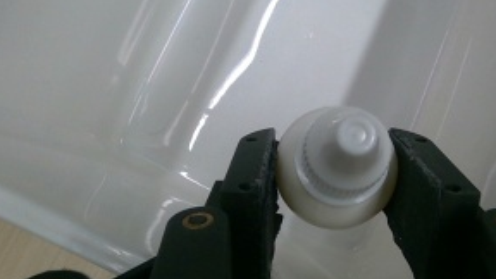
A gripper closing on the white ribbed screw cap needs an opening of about twenty-one millimetres.
